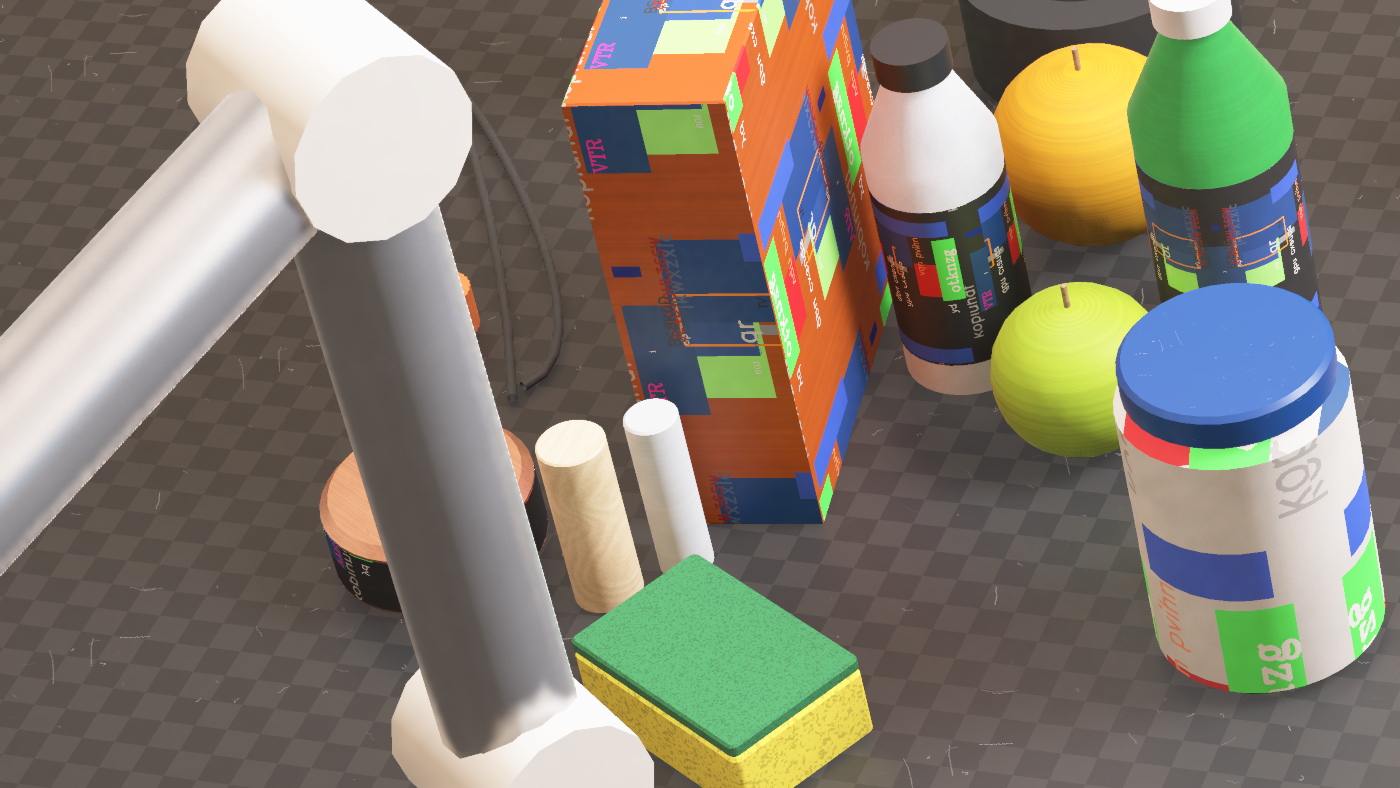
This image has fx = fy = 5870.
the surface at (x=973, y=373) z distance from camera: 2.29 metres
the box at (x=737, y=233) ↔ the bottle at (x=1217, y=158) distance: 0.18 metres
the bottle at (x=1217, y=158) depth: 2.19 metres
